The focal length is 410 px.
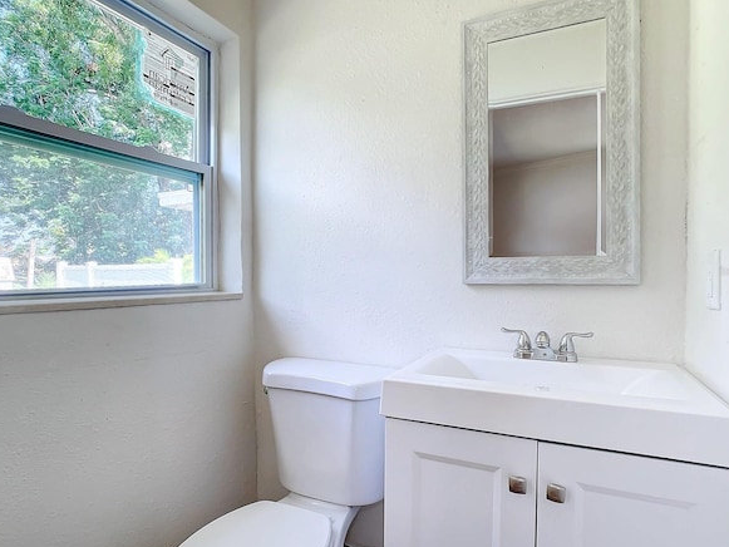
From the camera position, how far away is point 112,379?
3.61ft

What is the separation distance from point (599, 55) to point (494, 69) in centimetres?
27

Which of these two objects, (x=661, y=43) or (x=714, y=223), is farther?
(x=661, y=43)

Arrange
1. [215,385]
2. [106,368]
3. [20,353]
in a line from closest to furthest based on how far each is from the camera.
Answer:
[20,353] < [106,368] < [215,385]

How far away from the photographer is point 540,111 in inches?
46.4

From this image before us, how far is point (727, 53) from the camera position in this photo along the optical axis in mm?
795

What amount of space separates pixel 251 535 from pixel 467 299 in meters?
0.88

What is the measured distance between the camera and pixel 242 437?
1548 mm

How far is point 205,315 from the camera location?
139 centimetres

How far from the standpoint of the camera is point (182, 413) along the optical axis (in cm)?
130

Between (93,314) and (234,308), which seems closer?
(93,314)

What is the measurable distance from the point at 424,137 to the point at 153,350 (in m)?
1.06

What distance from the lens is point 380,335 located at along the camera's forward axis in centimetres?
139

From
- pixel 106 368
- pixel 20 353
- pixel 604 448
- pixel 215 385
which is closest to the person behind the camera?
pixel 604 448

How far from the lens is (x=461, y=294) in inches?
50.1

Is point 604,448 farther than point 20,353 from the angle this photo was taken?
No

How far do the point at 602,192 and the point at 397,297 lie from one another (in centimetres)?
67

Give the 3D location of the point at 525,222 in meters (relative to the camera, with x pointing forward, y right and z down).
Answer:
(1.20, 0.47, -0.15)

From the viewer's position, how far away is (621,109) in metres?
1.08

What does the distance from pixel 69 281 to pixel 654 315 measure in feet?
5.18

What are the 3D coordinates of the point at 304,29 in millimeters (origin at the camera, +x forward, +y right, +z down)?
(1511, -225, -910)

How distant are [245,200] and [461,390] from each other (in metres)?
1.11

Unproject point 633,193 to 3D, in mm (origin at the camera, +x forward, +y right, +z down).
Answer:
(1076, 711, -211)
